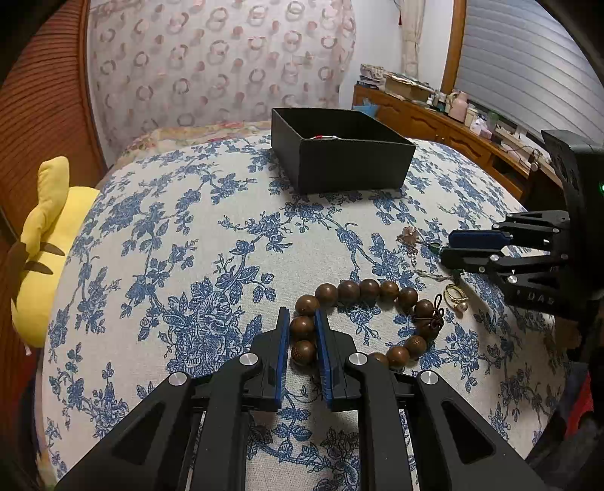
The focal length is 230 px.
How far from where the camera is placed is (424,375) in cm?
6.6

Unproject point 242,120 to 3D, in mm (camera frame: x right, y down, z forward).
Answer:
(-529, -1221, 1778)

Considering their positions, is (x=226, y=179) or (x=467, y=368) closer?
(x=467, y=368)

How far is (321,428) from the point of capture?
91 mm

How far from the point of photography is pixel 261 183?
0.227 metres

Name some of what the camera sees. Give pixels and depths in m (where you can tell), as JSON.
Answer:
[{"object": "wooden bead bracelet", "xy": [371, 291]}, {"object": "blue-flowered bedspread", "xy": [170, 242], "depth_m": 0.165}]

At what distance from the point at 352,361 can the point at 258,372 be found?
34mm

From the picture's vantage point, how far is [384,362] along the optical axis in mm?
110

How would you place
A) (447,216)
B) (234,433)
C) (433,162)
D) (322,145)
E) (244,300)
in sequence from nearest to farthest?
(234,433) → (244,300) → (322,145) → (447,216) → (433,162)

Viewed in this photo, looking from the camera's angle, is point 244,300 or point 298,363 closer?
point 298,363

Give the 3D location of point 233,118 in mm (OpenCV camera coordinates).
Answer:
(-605, -1227, 1725)

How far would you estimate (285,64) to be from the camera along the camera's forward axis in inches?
58.70

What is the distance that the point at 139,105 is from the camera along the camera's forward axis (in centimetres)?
126.3

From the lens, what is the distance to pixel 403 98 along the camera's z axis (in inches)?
54.39

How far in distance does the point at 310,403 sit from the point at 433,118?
1762 millimetres

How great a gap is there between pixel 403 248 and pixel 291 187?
0.121 meters

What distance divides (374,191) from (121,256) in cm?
25.2

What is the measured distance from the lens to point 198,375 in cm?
10.3
